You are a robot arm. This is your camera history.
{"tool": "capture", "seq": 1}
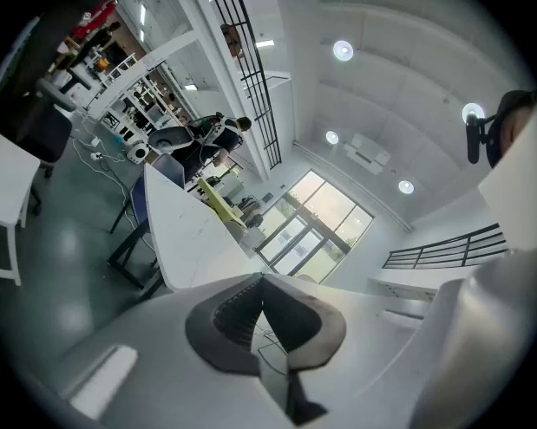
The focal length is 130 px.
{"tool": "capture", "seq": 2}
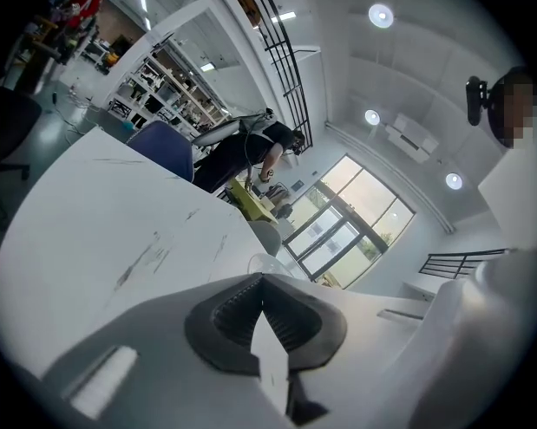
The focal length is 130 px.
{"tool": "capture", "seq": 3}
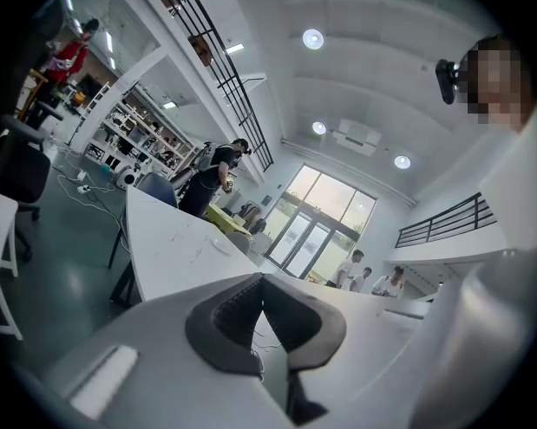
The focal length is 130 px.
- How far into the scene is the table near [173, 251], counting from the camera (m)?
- Approx. 0.35m
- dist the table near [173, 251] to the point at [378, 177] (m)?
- Approx. 5.87m
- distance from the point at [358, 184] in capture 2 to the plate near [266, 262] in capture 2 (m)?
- Approx. 4.90m
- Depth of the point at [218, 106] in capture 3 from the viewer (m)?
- Approx. 2.32m
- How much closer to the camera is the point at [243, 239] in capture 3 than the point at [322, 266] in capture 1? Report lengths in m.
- 3.03m
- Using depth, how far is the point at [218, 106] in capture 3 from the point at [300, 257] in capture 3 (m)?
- Approx. 5.00m
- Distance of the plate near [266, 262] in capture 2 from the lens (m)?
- Approx. 0.49m
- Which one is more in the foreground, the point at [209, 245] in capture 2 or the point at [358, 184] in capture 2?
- The point at [209, 245] in capture 2
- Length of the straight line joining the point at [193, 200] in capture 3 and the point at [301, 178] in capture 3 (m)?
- Approx. 4.65m
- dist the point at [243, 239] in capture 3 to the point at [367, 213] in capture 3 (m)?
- Approx. 4.96m
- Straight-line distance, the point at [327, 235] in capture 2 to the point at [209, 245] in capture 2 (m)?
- Approx. 4.37m
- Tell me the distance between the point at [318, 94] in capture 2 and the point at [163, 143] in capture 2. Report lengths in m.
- Approx. 4.79m
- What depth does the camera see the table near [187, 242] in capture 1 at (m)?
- Approx. 0.40m
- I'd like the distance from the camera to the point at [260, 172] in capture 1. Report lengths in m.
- Approx. 4.91m
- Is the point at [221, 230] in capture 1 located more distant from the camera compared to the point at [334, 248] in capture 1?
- No
